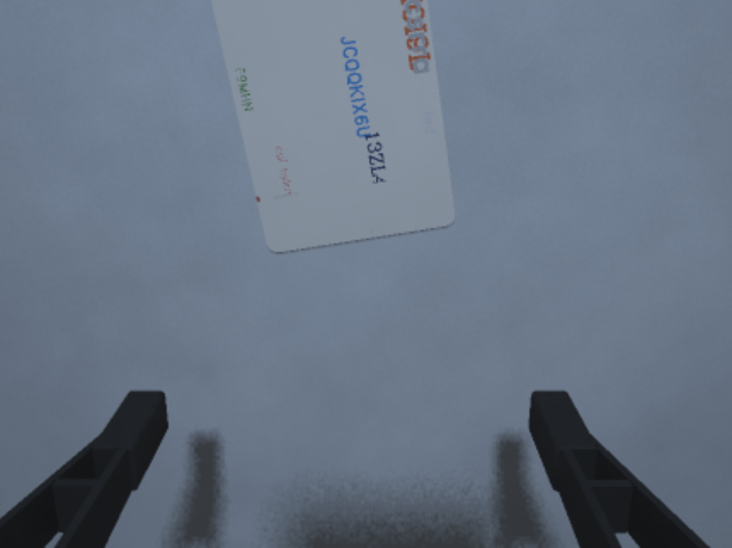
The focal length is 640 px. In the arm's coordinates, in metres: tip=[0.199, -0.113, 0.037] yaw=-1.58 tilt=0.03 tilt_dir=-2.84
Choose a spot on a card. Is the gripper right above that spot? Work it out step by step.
Card: at (332, 70)
Going straight down, the gripper lands at: (352, 313)
Gap right in the image ≈ -0.005 m
Gap up in the image ≈ 0.071 m
Image right, in the arm's axes = (cos(yaw), sin(yaw)) = (cos(-1.58), sin(-1.58)) = (-0.009, -1.000)
Image up, in the arm's axes = (-sin(yaw), cos(yaw)) = (1.000, -0.009)
Move = gap right · image right + gap up · image up = -0.005 · (-0.009, -1.000) + 0.071 · (1.000, -0.009) = (0.071, 0.004) m
New position = tip + move = (0.199, -0.113) + (0.071, 0.004) = (0.270, -0.109) m
Distance to move = √(0.071² + 0.004²) = 0.071 m
Lined up (within 0.02 m)? 0.071 ≥ 0.02, so no
